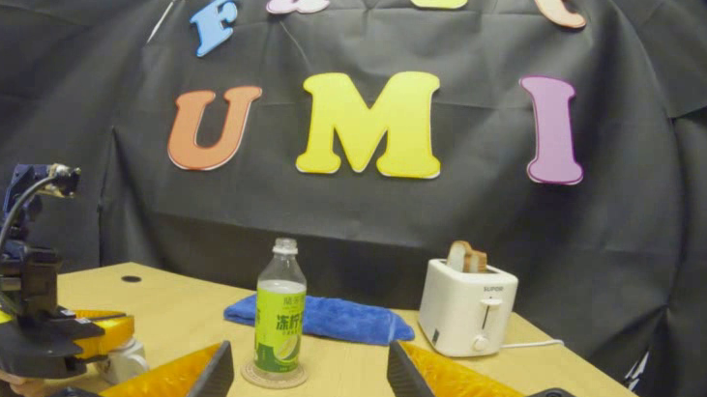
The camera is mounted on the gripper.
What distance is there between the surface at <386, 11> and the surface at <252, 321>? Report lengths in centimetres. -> 103.0
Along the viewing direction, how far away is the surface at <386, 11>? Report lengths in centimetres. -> 82.0
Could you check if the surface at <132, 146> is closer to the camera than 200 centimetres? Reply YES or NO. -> YES
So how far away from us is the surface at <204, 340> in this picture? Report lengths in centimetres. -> 41.6
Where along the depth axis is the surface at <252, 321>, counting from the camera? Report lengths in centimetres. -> 51.8
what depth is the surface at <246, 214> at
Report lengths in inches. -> 31.4
